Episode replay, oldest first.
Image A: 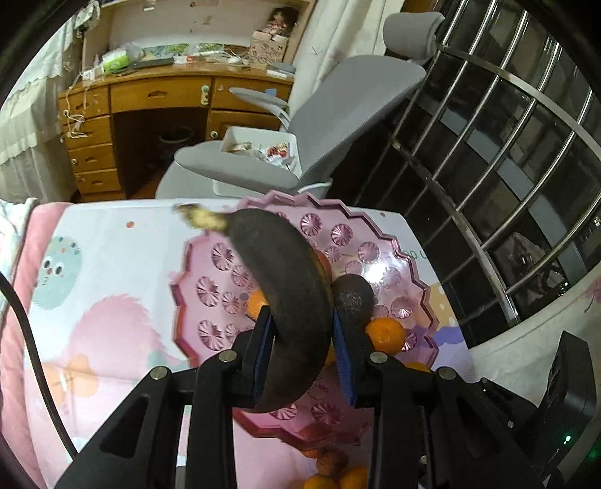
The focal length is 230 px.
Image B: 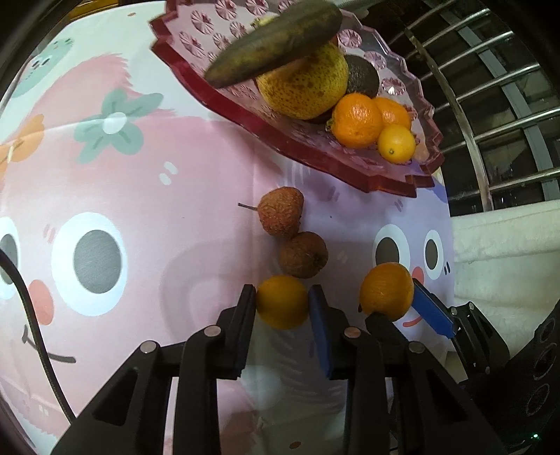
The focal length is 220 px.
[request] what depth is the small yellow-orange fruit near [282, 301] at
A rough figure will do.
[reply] about 115 mm
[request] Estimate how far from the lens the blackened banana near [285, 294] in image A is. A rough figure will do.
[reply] about 103 mm
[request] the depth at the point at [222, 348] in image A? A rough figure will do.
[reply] about 181 mm
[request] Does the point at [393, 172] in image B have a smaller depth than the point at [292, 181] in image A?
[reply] yes
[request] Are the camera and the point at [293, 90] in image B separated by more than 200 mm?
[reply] no
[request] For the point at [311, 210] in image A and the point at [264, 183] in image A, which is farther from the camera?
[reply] the point at [264, 183] in image A
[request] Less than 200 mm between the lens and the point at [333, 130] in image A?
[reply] no
